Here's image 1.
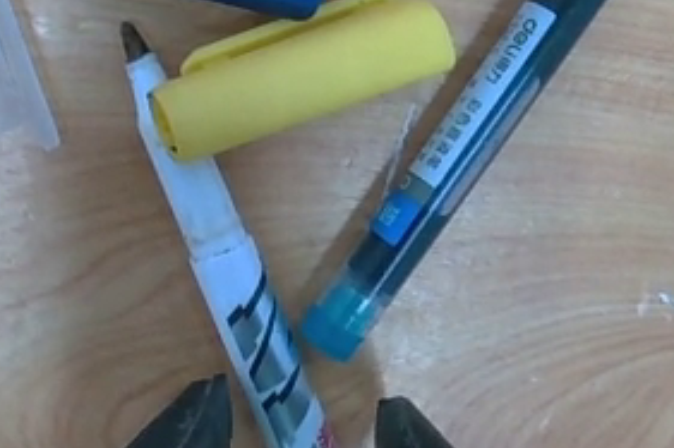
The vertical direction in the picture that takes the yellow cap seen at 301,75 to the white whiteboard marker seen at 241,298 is down.
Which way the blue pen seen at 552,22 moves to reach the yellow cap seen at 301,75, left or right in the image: left.
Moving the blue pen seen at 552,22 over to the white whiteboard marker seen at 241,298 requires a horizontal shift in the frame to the left.
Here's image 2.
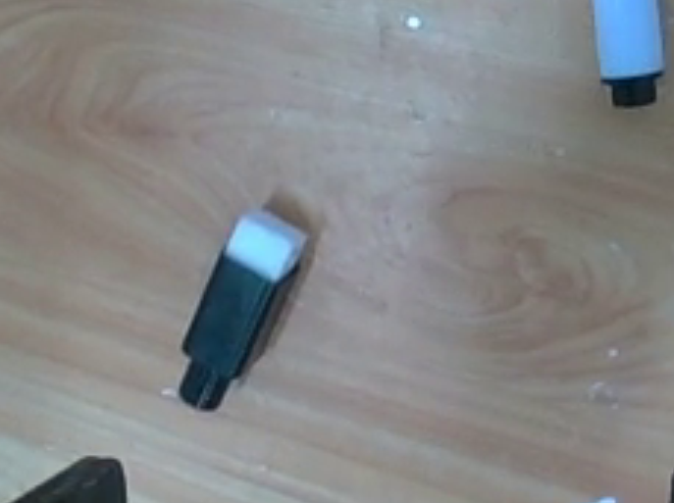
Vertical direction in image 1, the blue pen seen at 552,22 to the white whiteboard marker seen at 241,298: down.
